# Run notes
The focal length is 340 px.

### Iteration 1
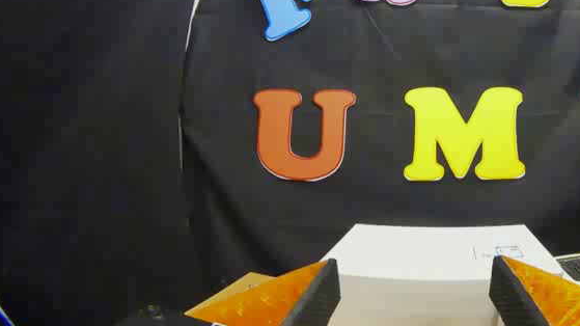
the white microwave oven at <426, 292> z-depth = 431 millimeters
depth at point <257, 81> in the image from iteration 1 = 981 millimeters
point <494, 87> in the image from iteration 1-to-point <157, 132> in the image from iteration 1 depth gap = 205 millimeters

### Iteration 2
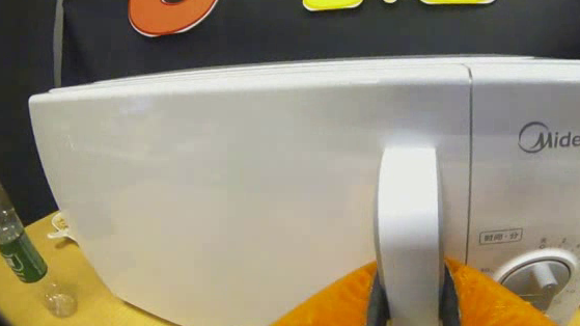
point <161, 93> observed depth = 141 millimeters
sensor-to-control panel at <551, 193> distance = 97 millimeters
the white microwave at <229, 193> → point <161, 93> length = 57 millimeters
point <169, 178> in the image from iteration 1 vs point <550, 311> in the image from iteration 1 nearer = point <550, 311> in the image from iteration 1

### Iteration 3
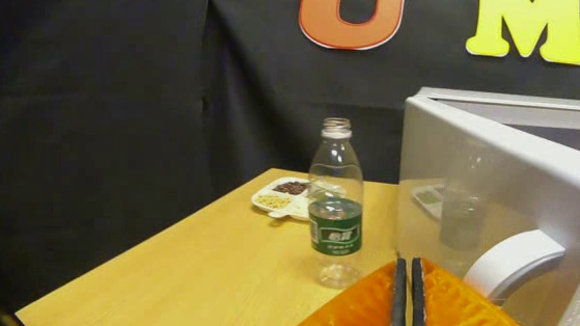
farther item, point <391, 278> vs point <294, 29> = point <294, 29>
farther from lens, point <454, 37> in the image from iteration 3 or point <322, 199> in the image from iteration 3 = point <454, 37> in the image from iteration 3
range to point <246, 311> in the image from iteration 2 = 184 millimeters
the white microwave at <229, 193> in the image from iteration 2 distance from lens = 145 millimeters
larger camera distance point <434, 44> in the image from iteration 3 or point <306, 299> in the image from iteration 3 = point <434, 44> in the image from iteration 3
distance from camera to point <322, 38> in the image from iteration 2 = 524 millimeters
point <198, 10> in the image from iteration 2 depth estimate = 577 millimeters
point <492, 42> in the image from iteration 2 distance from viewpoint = 411 millimeters
